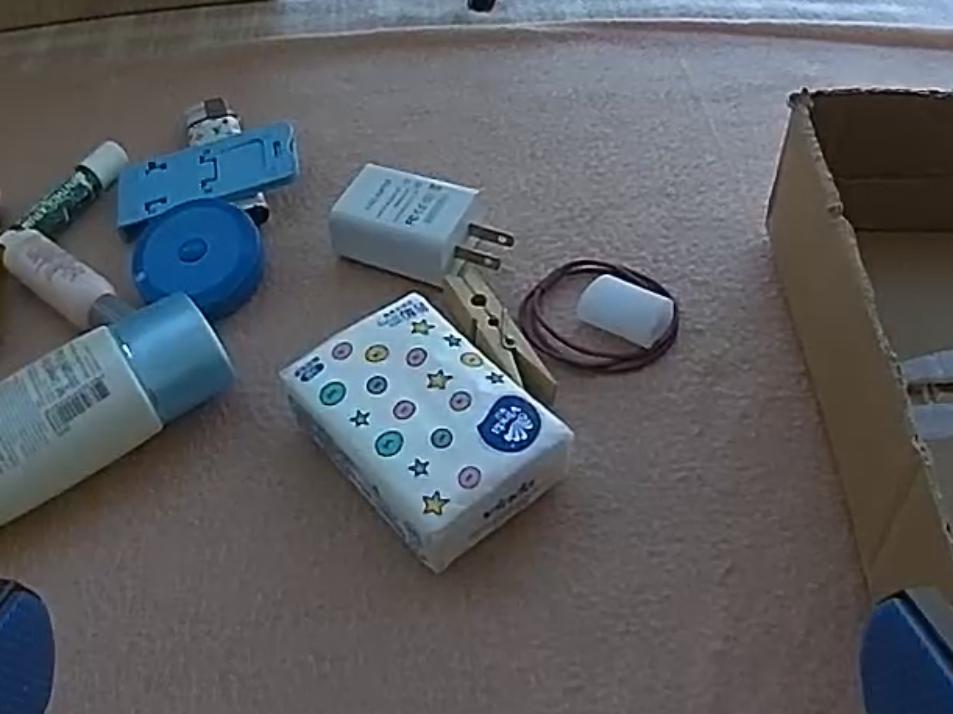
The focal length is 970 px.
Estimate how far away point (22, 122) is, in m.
0.439
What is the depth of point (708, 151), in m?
0.398
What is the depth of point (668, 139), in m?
0.405
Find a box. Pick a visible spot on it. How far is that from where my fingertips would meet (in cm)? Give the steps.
Where the fingertips would meet: at (460, 577), depth ≈ 12.9 cm
Box: at (409, 409), depth ≈ 28.0 cm
Forward = object depth − fingertip depth = 28.0 − 12.9 = 15.1 cm
Right of the fingertips ≈ -1.4 cm
Down from the fingertips ≈ -0.8 cm
Straight-line distance = √(forward² + right² + down²) = √(15.1² + (-1.4)² + (-0.8)²) = 15.2 cm
